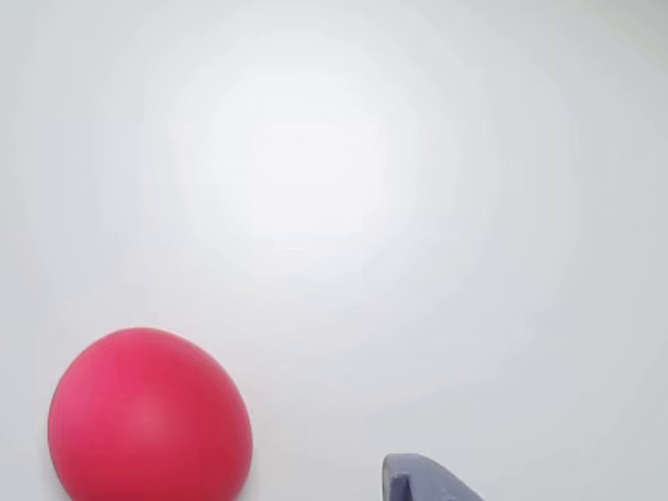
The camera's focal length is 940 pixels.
### Find how much deeper point (296, 318) is than point (218, 488) in this image. I need it in mm. Roughly is fine. Answer in JSON.
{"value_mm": 49}

### Does the gap between the lens and point (141, 58) exceed 800 mm? Answer in JSON.
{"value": false}

### Depth estimate for point (386, 106), please. I need it in mm. Roughly is fine. Answer in JSON.
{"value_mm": 339}

### What's the depth of point (468, 204) in this frame, in mm? Roughly is fine. Answer in JSON.
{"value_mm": 334}

### Find the distance between point (119, 26) and the camera. I need it in mm. Roughly is fine. Answer in JSON.
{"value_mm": 341}

### How far into the scene is point (301, 65), counting from the camera, in mm? Roughly is fine. Answer in JSON.
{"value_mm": 341}

### What's the straight distance from point (386, 106) over to point (141, 58), in mm? Roughly is fine. Answer in JSON.
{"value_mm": 93}

### Work out how far point (296, 318) is from point (468, 204). I need it in mm. Roughly is fine. Answer in JSON.
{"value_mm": 74}

